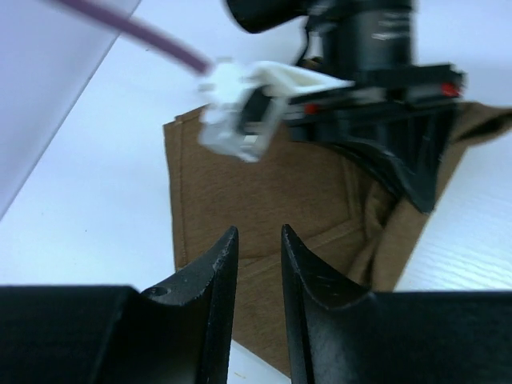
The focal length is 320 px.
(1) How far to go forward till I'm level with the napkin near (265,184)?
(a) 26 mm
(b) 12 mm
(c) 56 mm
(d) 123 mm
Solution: (d)
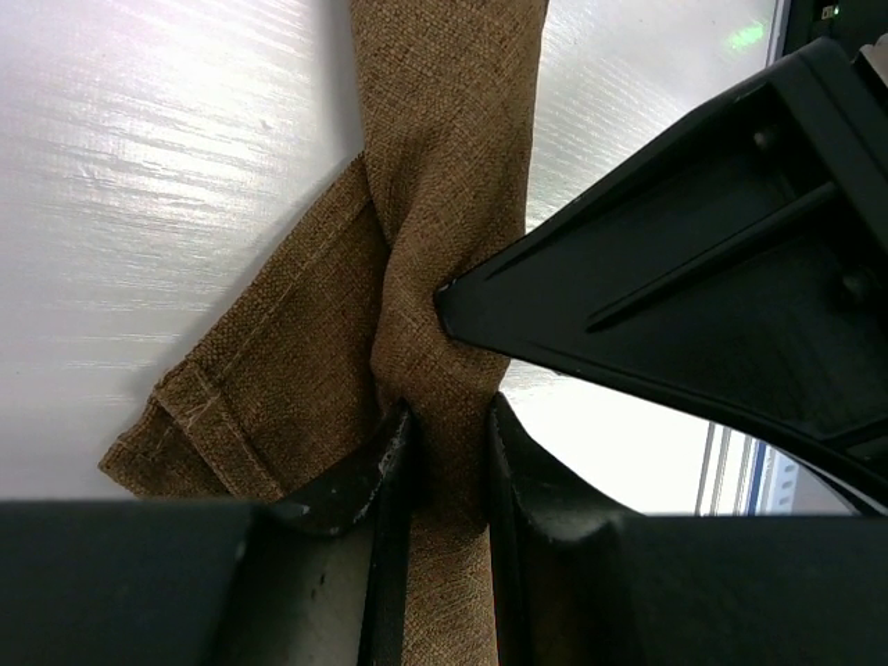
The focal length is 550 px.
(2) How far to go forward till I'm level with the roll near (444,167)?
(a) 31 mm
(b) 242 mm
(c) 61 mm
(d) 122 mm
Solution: (a)
